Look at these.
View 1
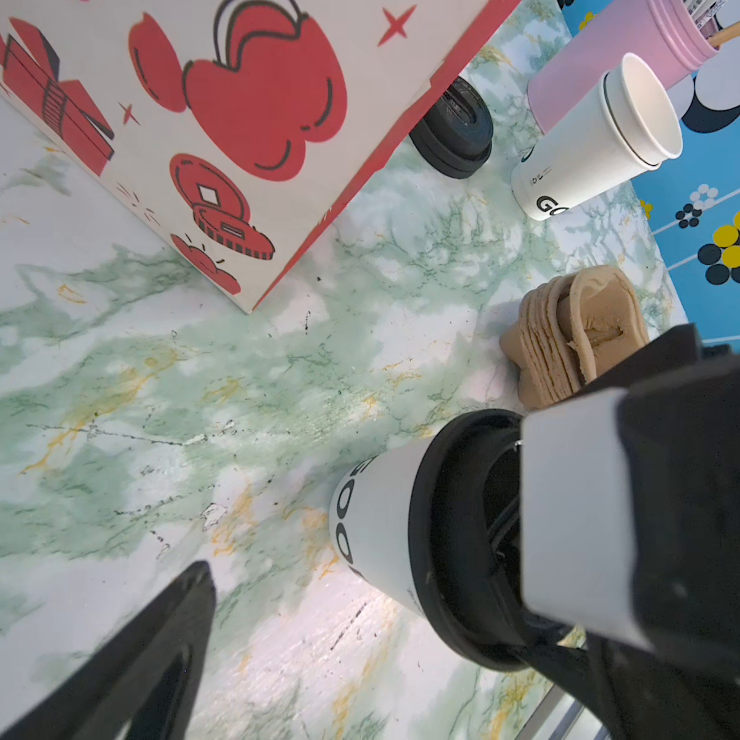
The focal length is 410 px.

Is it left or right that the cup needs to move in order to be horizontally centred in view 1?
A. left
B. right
A

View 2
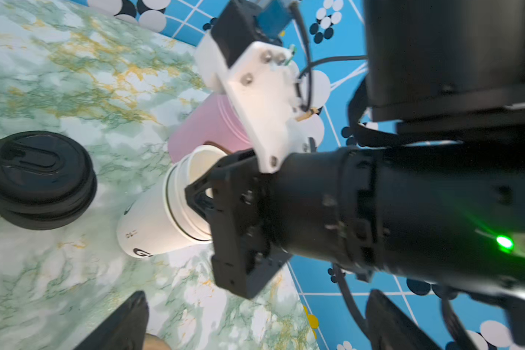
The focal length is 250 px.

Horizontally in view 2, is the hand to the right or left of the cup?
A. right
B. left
A

